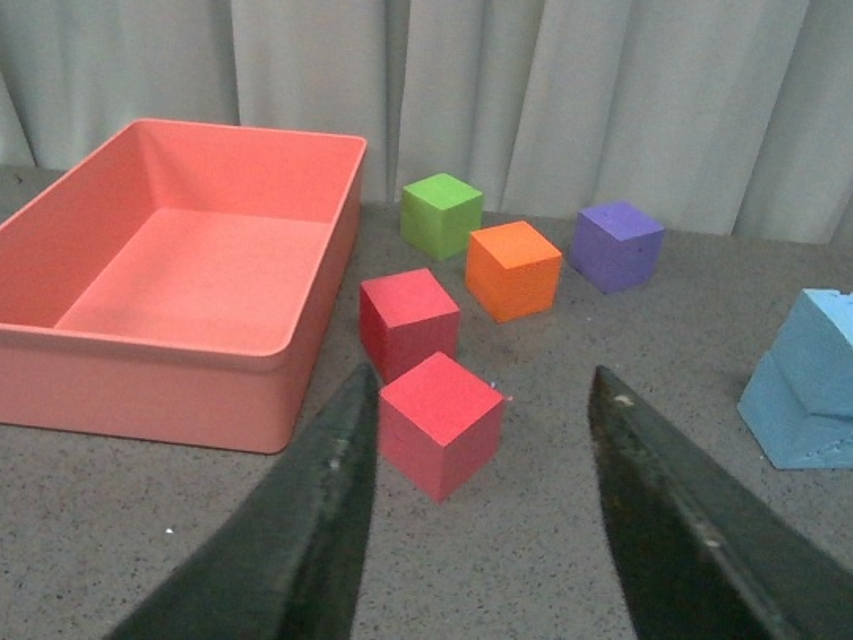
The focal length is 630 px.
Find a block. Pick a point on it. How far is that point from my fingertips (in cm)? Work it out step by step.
Where the fingertips would meet: pixel (480, 385), depth ≈ 10.2 cm
Block: pixel (440, 412), depth ≈ 39.3 cm
Ahead = object depth - fingertip depth = 39.3 - 10.2 = 29.1 cm
Right of the fingertips ≈ 0.5 cm
Down from the fingertips ≈ 7.0 cm
Straight-line distance = √(ahead² + right² + down²) = √(29.1² + 0.5² + 7.0²) = 29.9 cm
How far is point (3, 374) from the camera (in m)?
0.400
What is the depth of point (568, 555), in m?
0.379
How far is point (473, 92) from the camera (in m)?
0.671
